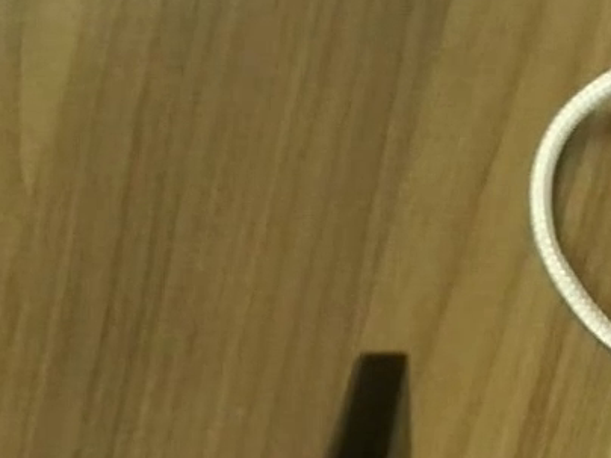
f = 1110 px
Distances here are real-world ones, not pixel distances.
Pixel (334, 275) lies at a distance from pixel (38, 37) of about 0.097 meters.
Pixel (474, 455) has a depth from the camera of 0.293 meters.
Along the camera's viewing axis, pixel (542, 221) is 0.291 meters out.
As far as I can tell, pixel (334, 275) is 0.297 meters from the camera.
